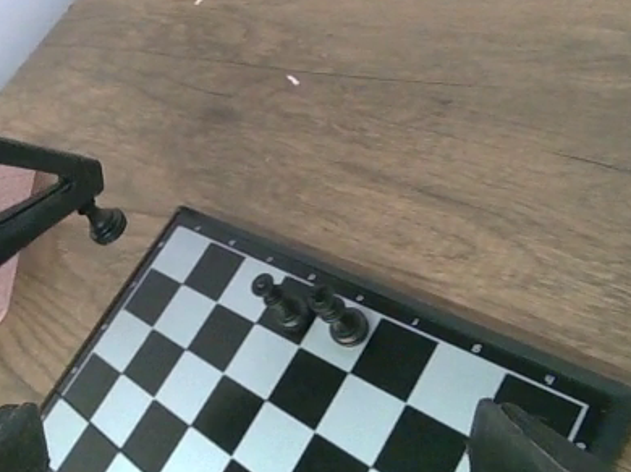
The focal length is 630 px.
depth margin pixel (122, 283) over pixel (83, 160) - 158 millimeters
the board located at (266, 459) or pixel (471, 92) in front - The board located at (266, 459)
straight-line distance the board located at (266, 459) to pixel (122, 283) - 181 millimeters
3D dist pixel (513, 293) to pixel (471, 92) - 136 millimeters
